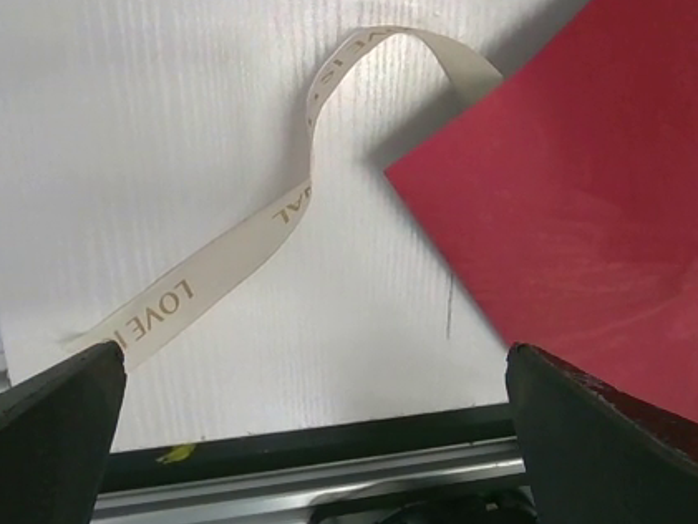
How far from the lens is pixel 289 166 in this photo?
0.281 metres

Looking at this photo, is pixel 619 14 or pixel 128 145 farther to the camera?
pixel 619 14

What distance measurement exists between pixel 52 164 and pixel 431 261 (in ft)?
0.568

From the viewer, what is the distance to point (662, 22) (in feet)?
0.950

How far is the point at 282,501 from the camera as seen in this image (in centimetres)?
34.2

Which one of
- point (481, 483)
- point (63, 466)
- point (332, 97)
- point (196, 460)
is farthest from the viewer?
point (481, 483)

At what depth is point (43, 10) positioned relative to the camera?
0.786ft

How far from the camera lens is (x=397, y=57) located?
0.904 ft

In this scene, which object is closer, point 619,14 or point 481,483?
point 619,14

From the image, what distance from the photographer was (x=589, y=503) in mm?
104

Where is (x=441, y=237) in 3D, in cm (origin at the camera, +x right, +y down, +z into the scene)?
(4.2, -1.1, 30.0)

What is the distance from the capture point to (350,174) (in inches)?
11.36

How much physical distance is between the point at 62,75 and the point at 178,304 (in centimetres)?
10.5

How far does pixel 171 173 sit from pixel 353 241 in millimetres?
86

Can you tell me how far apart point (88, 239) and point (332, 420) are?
0.149 meters

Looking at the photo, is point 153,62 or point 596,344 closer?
point 153,62

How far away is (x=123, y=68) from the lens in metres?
0.253

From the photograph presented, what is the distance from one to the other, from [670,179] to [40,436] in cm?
30.4

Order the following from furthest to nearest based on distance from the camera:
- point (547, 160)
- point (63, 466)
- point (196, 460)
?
point (196, 460), point (547, 160), point (63, 466)

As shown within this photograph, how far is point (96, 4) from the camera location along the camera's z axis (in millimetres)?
243

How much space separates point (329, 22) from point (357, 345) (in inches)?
5.85

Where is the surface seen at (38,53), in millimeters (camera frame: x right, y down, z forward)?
(-118, -79, 244)

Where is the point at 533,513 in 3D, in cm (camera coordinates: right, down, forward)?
(10.6, 14.6, 37.5)
